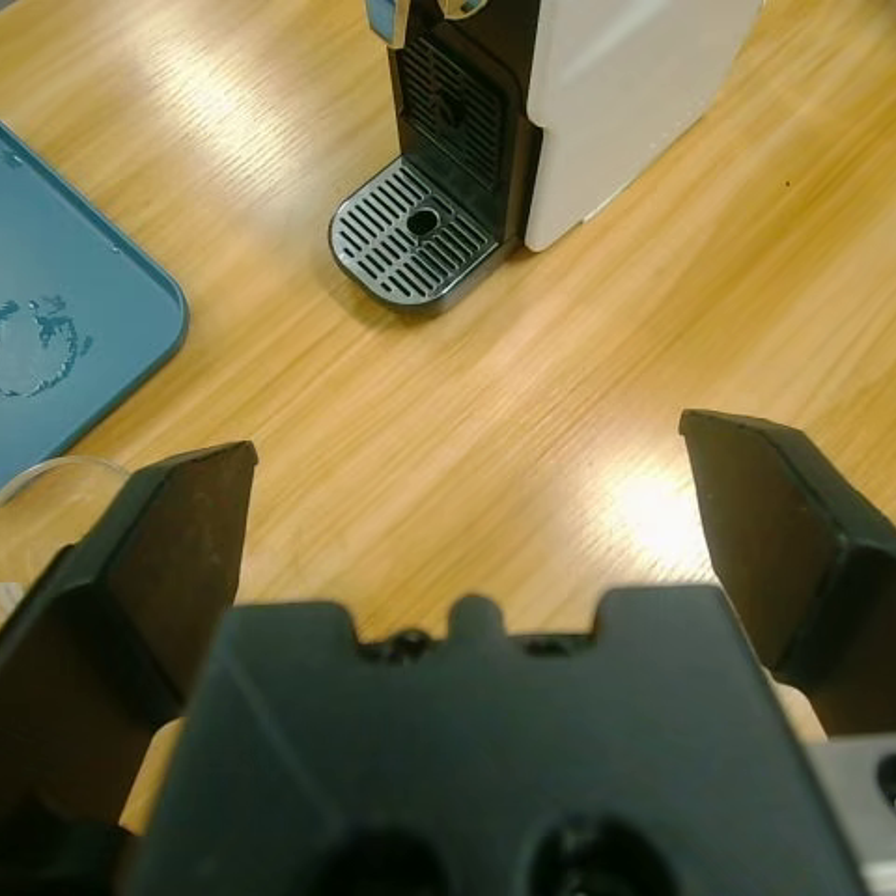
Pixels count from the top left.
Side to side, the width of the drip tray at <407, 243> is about 3.3 in.
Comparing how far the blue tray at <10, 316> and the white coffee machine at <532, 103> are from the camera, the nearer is the white coffee machine.
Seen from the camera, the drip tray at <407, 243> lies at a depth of 12.5 in.
